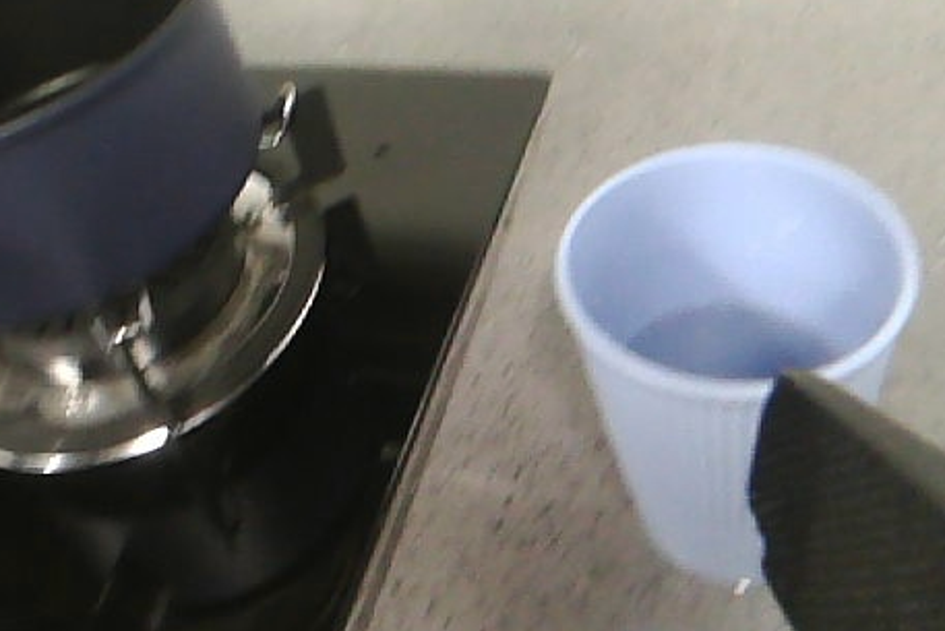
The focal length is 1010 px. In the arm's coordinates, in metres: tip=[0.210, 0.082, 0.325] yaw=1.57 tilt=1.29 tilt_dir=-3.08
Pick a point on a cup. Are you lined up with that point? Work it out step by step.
Cup: pixel (724, 265)
Where the gripper would land if it went straight down: below the picture
Offset right in the picture: about 0.076 m
Offset up in the picture: about 0.144 m
Picture right, in the arm's axes = (cos(yaw), sin(yaw)) = (cos(1.57), sin(1.57)) = (0.001, 1.000)
Picture up, in the arm's axes = (-sin(yaw), cos(yaw)) = (-1.000, 0.001)
Move = offset right * picture right + offset up * picture up = 0.076 * (0.001, 1.000) + 0.144 * (-1.000, 0.001) = (-0.144, 0.076) m
New position = tip + move = (0.210, 0.082) + (-0.144, 0.076) = (0.066, 0.158) m
Distance to move = sqrt((-0.144)^2 + 0.076^2) = 0.163 m
Lined up (within 0.02 m)? 0.163 >= 0.02, so no
